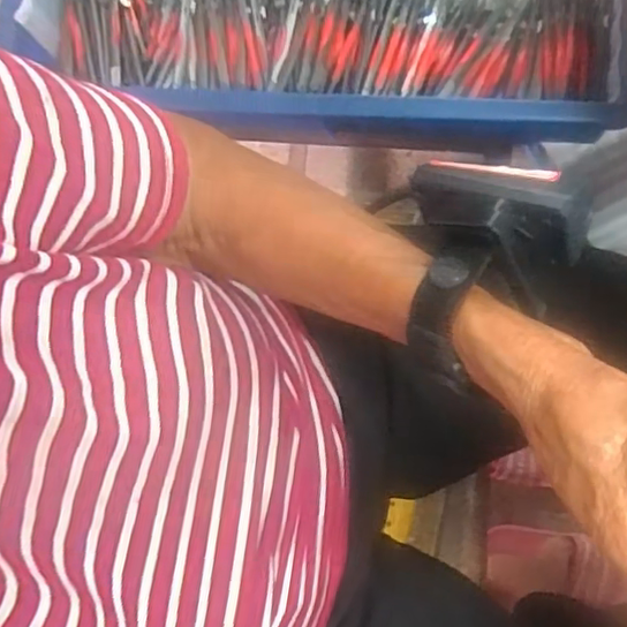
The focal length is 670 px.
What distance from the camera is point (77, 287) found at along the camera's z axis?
276mm

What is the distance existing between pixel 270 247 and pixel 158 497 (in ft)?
0.36

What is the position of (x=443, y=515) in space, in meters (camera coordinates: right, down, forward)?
(0.101, 0.154, 0.501)

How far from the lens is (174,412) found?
298 millimetres

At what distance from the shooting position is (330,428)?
1.253 feet

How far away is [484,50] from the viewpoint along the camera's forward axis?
476mm

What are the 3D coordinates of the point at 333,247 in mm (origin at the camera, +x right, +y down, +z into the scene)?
(11, -26, 274)

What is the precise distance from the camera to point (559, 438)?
19.8 cm

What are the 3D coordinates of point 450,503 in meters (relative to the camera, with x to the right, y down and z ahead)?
(0.109, 0.148, 0.512)

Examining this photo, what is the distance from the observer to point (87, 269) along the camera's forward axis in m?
0.28

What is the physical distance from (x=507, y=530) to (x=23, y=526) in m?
0.74

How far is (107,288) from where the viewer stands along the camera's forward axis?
28.6 cm

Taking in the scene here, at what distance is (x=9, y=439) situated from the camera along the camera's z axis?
0.25 metres

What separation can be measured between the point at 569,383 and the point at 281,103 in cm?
31.2

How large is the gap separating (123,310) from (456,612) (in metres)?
0.28

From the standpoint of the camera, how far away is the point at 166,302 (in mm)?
307
